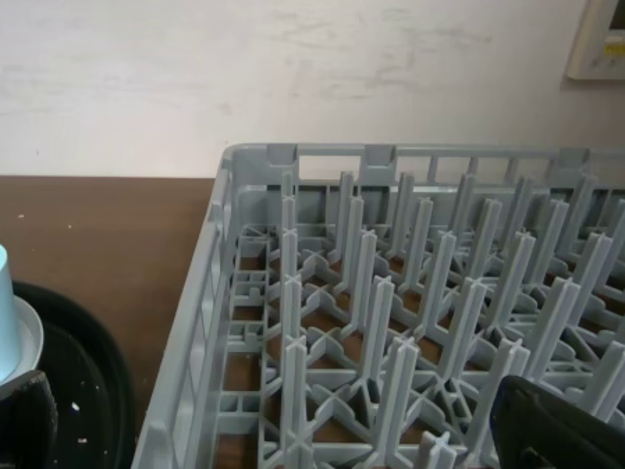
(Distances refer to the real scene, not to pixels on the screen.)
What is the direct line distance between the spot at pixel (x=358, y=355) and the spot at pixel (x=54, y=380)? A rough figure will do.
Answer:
21 centimetres
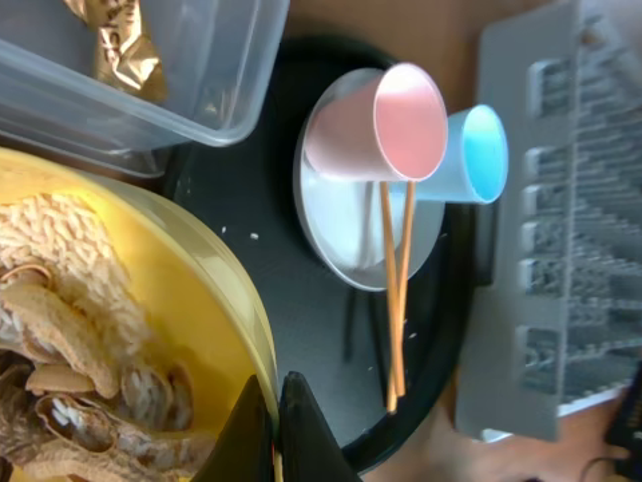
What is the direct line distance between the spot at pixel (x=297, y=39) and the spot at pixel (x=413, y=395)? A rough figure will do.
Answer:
34 centimetres
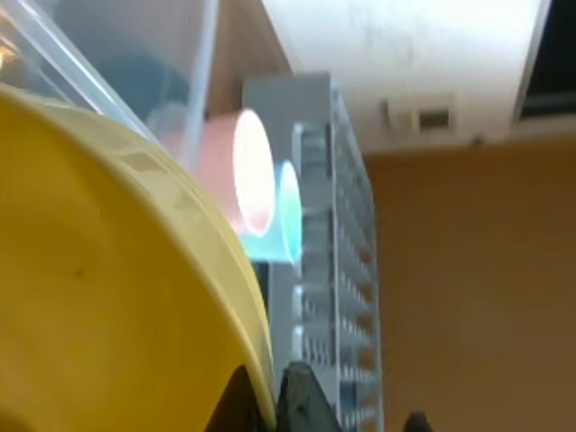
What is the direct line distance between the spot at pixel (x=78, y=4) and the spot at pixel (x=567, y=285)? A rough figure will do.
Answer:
104 centimetres
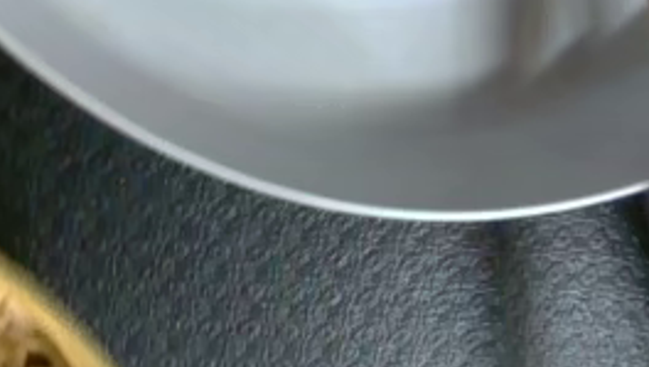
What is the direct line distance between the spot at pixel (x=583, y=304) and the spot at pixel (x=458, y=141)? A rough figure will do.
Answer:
5 centimetres
